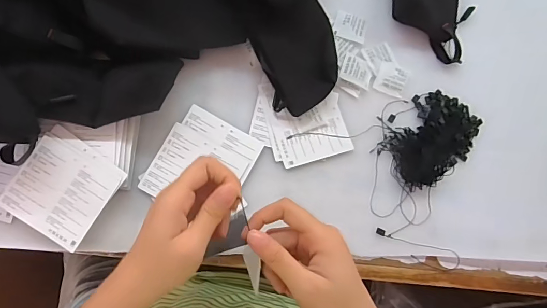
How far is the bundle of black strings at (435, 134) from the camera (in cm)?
46.6
